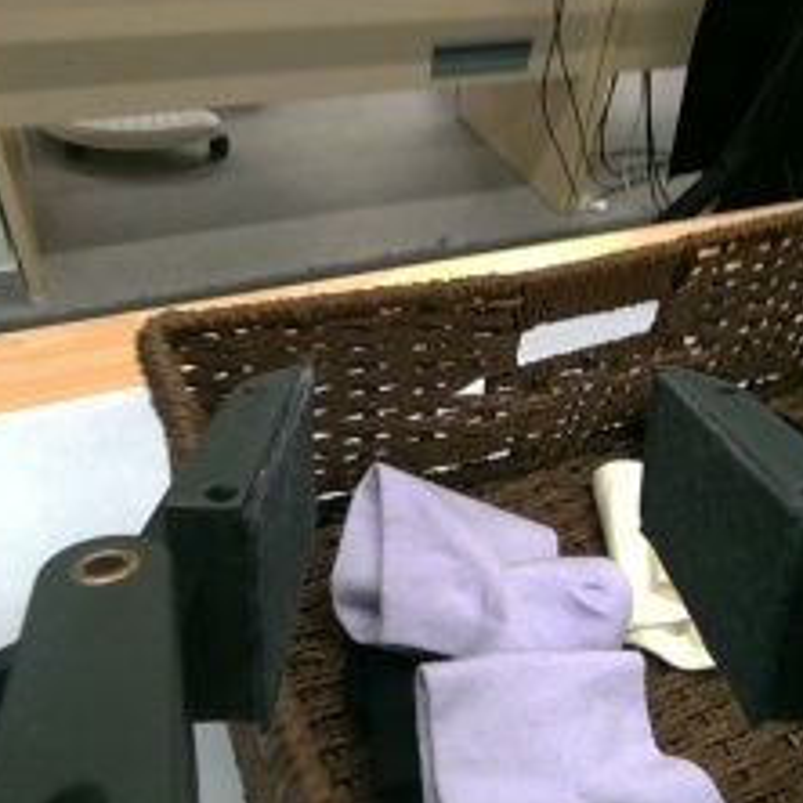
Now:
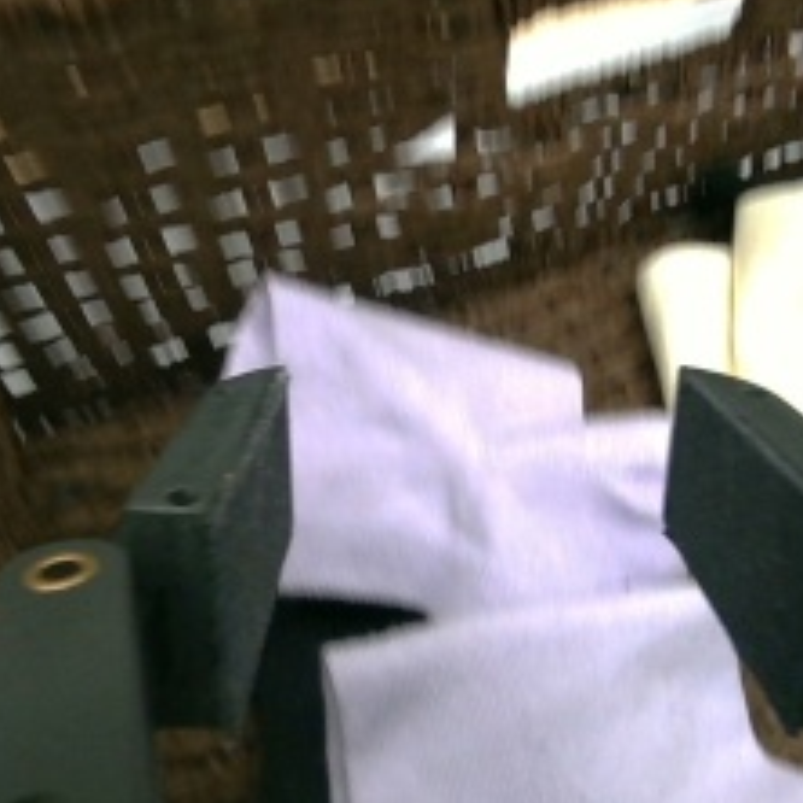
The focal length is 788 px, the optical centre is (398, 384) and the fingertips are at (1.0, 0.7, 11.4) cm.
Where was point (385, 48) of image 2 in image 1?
[452, 341]
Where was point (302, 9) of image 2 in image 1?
[412, 320]
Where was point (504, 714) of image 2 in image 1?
[516, 705]
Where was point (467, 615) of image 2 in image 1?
[494, 654]
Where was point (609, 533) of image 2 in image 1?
[573, 621]
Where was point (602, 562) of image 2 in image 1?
[569, 637]
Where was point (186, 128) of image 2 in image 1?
[341, 379]
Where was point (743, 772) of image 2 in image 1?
[646, 756]
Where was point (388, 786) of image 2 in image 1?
[453, 740]
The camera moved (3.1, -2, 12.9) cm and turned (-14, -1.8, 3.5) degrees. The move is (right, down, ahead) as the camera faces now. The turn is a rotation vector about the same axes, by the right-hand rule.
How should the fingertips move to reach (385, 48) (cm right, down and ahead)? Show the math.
In image 1: (452, 341)
Lens distortion: small
With the camera's turn undone = (452, 341) rotated by (14, 1.8, -3.5) degrees = (471, 137)
Disparity in y = 137 - 48 = 89 px
Pixels from centre = 137 - 384 = -247 px
Depth = (focal length * move down - pixels from centre * move ahead) / disparity = (788 * (-2) - (-247) * 12.9) / 89 = (-1576 - (-3186.3)) / 89 = 1610.3 / 89 = 18.1 cm
Right of the camera = (x - centre x) * depth / focal length = (385 - 398) * 18.1 / 788 = -0.3 cm
Down from the camera = (y - centre y) * depth / focal length = (48 - 384) * 18.1 / 788 = -7.7 cm
Offset = (right, down, depth) - fingertips = (-0.3, -7.7, 18.1) - (1.0, 0.7, 11.4) = (-1.3, -8.4, 6.7) cm
Between the fingers? no
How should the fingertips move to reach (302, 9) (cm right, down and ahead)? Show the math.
In image 1: (412, 320)
Lens distortion: small
With the camera's turn undone = (412, 320) rotated by (14, 1.8, -3.5) degrees = (428, 117)
Disparity in x = 428 - 302 = 126 px
Pixels from centre = 428 - 398 = 30 px
Depth = (focal length * move right - pixels from centre * move ahead) / disparity = (788 * 3.1 - 30 * 12.9) / 126 = (2442.8 - 387) / 126 = 2055.8 / 126 = 16.3 cm
Right of the camera = (x - centre x) * depth / focal length = (302 - 398) * 16.3 / 788 = -2.0 cm
Down from the camera = (y - centre y) * depth / focal length = (9 - 384) * 16.3 / 788 = -7.8 cm
Offset = (right, down, depth) - fingertips = (-2.0, -7.8, 16.3) - (1.0, 0.7, 11.4) = (-3.0, -8.5, 4.9) cm
Between the fingers? no
